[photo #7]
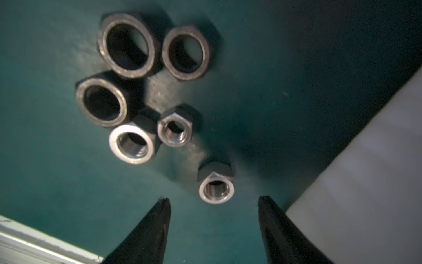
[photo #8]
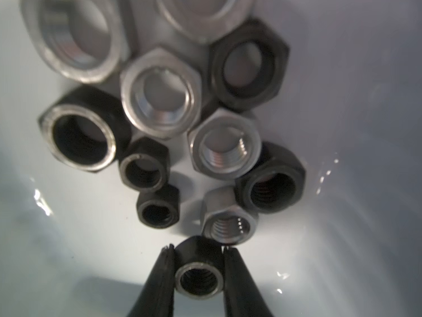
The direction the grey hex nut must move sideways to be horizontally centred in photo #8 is right.
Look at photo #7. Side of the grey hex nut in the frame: left.
